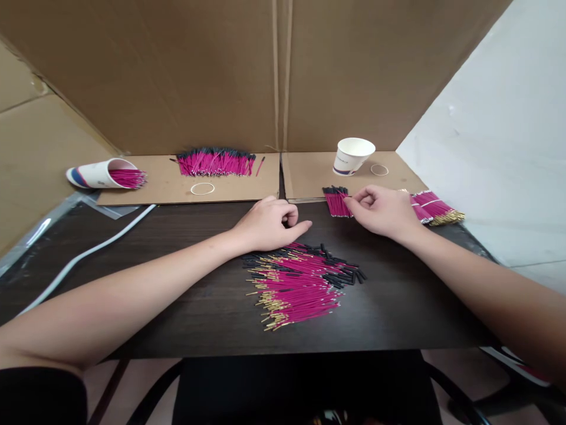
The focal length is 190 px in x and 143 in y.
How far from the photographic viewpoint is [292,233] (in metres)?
0.294

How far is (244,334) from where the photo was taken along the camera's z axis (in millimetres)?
237

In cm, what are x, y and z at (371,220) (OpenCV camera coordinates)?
(14.1, 1.7, 29.6)

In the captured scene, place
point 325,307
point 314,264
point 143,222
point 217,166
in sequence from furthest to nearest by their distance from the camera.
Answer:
1. point 217,166
2. point 143,222
3. point 314,264
4. point 325,307

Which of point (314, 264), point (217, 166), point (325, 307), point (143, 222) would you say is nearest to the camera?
point (325, 307)

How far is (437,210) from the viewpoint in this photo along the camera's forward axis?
1.132ft

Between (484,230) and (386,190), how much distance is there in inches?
8.47

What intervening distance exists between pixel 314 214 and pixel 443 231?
0.837 feet

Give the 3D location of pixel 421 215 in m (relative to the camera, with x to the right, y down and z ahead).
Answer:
(0.254, 0.007, 0.337)

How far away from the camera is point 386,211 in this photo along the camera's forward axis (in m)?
0.287

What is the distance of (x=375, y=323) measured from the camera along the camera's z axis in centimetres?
25.0

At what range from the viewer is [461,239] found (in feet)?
1.132

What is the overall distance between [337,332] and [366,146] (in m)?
0.415

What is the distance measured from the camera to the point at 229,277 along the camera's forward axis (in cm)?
28.9

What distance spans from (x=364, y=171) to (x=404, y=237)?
255 millimetres

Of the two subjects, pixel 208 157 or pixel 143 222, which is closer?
pixel 143 222

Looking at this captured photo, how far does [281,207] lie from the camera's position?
0.305 m

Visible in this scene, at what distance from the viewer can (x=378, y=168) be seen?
45.8cm

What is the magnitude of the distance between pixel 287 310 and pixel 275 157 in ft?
1.386

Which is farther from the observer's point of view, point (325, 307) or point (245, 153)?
point (245, 153)

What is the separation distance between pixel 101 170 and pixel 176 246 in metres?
0.224

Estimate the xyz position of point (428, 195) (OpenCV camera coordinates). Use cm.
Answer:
(29.4, -4.5, 37.2)
